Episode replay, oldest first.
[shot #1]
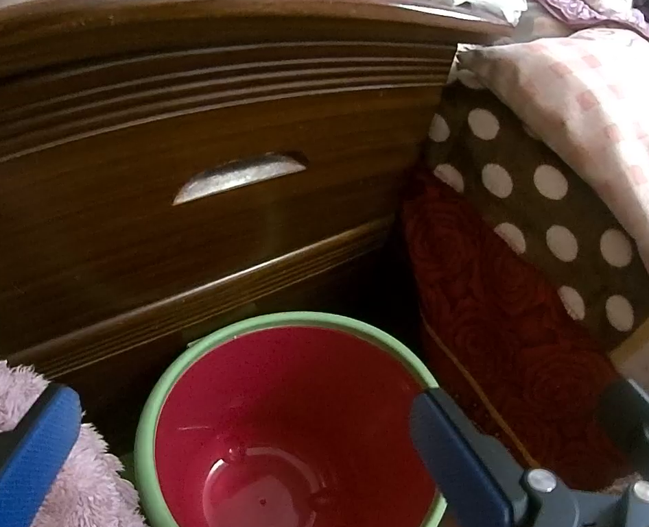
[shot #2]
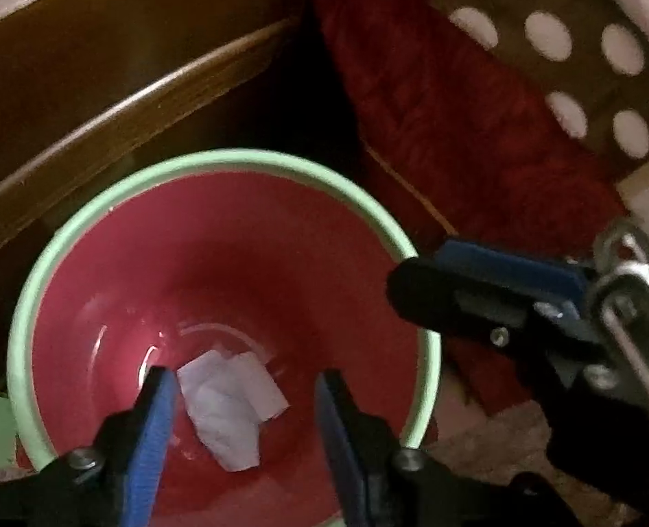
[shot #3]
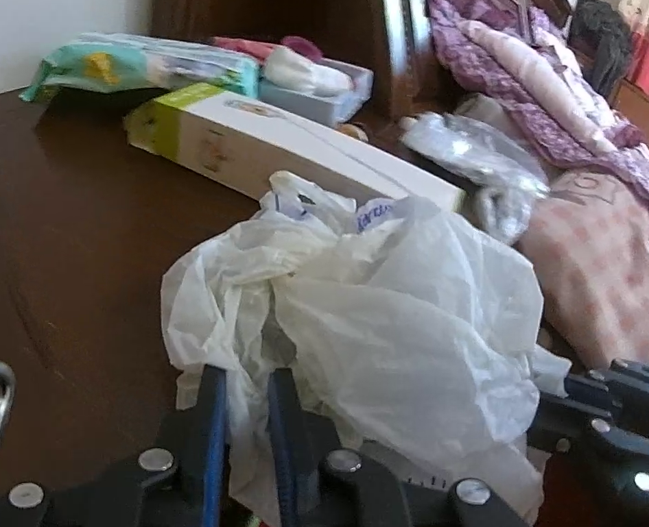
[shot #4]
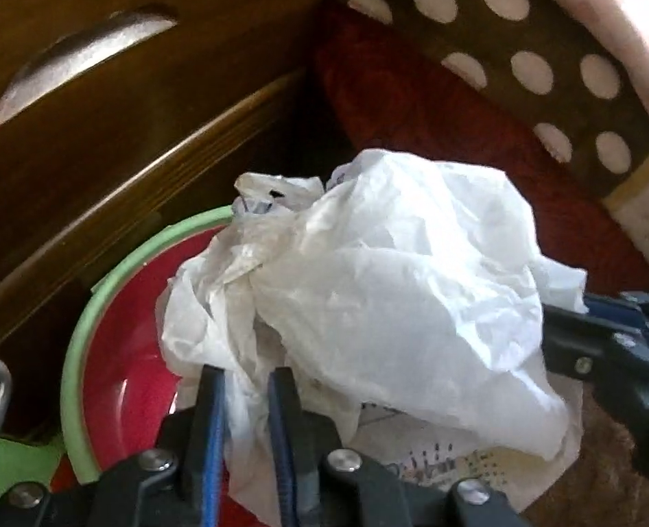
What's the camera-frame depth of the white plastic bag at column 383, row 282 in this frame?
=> Around 10.4cm.
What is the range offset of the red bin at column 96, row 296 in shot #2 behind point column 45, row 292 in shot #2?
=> The red bin at column 96, row 296 in shot #2 sits 7.4cm further back.
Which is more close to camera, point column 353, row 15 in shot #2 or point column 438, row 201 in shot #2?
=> It's point column 353, row 15 in shot #2.
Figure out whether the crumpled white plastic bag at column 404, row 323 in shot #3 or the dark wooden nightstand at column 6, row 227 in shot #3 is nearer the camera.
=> It looks like the crumpled white plastic bag is nearer.
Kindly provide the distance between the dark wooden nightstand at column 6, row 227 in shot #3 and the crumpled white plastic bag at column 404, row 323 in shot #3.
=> Somewhere around 20.0cm.
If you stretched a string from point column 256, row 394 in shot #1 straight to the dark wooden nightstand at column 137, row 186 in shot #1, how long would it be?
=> I get 29.6cm.
